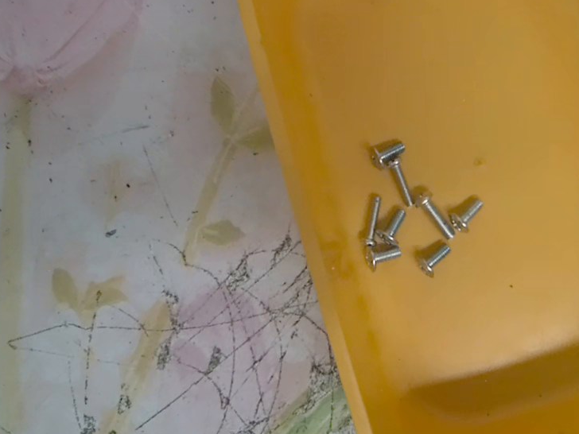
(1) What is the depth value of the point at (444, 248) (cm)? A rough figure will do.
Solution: 24cm or so.
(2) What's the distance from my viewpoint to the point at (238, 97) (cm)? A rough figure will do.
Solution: The point at (238, 97) sits about 27cm away.
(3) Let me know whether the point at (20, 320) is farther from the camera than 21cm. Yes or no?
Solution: Yes.
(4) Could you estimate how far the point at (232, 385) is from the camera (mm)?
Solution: Close to 268mm.
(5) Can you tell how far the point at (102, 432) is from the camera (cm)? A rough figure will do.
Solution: I'd estimate 28cm.
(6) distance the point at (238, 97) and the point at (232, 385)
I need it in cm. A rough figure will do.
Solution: It's about 13cm.
